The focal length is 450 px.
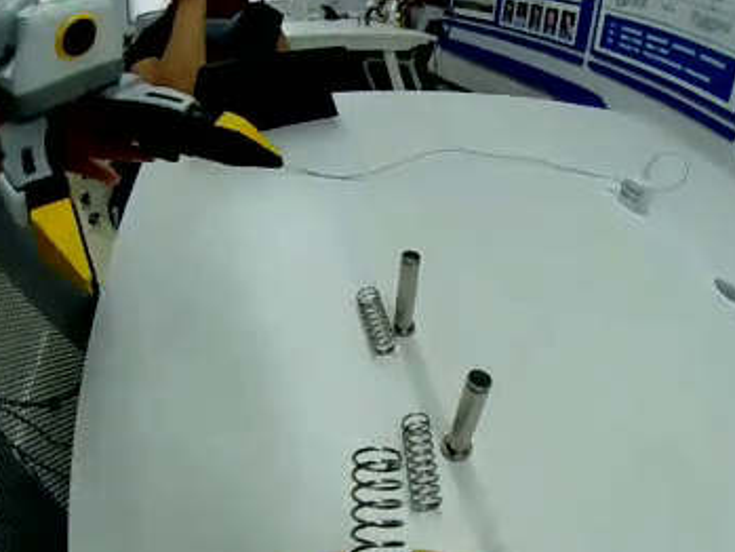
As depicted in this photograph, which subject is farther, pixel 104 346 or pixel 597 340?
pixel 597 340

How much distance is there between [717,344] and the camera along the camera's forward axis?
299mm

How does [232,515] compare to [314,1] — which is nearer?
[232,515]

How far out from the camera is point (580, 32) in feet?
7.994

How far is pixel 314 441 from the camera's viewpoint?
223mm

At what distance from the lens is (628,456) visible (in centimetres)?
21.5

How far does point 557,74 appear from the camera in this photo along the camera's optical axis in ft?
9.170

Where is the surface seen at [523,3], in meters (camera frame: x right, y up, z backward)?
(1.181, 2.226, -2.902)

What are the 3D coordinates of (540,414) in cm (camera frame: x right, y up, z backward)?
(10.3, -8.0, -24.1)

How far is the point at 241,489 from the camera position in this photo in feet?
0.646

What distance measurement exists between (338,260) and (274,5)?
14.957ft

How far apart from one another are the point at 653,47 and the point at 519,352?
8.596 feet

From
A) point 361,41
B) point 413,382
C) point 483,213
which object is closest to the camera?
point 413,382

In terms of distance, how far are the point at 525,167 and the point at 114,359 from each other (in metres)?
0.520

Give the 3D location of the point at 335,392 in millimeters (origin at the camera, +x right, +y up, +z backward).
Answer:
(-18, -67, -250)

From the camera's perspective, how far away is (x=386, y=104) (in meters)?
0.764

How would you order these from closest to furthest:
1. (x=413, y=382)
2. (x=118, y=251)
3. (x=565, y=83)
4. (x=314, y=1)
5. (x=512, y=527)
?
1. (x=512, y=527)
2. (x=413, y=382)
3. (x=118, y=251)
4. (x=565, y=83)
5. (x=314, y=1)

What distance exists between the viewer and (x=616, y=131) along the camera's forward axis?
2.714 feet

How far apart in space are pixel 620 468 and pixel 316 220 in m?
0.320

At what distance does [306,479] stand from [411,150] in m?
0.459

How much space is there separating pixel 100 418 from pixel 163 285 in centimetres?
12.9

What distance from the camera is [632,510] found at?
18.6 cm
